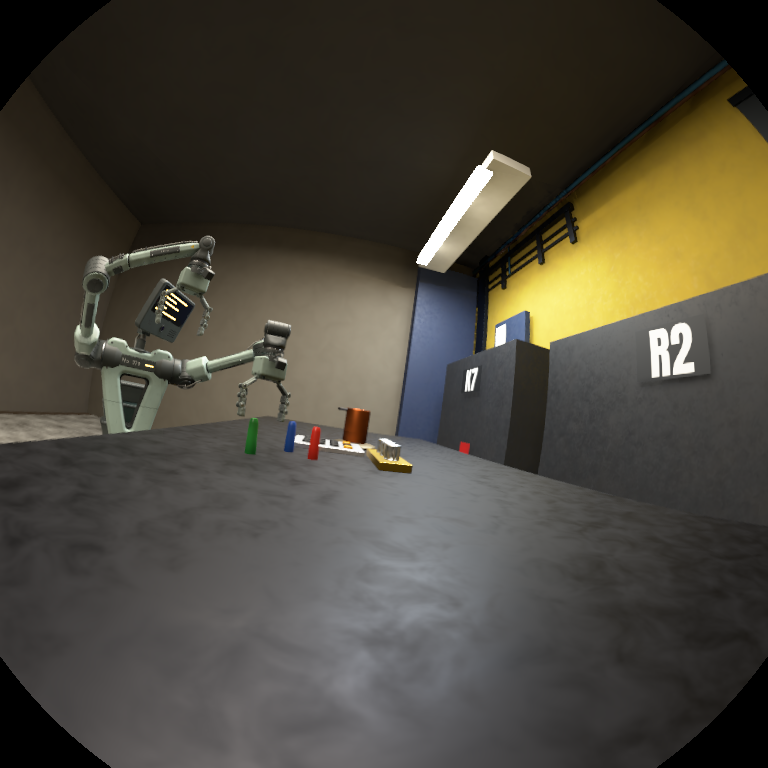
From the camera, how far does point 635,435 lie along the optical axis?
1.038m

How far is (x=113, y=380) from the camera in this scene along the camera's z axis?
0.663 meters

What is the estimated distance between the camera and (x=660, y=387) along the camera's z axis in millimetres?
921

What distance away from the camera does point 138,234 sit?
3702 mm

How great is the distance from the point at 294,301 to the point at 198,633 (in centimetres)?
459.7

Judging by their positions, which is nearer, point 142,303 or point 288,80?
point 288,80

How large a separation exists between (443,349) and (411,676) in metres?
4.382

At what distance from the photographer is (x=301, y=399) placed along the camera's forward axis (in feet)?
13.631

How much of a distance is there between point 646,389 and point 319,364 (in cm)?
400.1

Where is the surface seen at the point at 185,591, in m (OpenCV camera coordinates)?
(-0.147, 0.153, 0.133)

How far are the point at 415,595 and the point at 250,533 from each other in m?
0.189

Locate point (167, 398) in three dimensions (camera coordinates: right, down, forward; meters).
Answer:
(-3.553, 0.238, 3.711)

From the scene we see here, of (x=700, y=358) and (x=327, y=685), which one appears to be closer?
(x=327, y=685)

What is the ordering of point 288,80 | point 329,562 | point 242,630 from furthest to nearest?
point 288,80
point 329,562
point 242,630

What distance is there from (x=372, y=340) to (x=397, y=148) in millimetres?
2838

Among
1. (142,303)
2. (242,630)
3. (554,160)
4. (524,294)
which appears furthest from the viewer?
(142,303)

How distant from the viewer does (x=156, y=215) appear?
355.2 cm

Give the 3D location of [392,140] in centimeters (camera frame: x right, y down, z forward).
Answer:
(9.5, -273.2, 236.0)

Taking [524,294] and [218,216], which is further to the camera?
[218,216]

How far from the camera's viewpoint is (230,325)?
4.021 meters

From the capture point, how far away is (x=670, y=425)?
0.833 m

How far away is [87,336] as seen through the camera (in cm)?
53.3

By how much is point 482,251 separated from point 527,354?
2.835 m
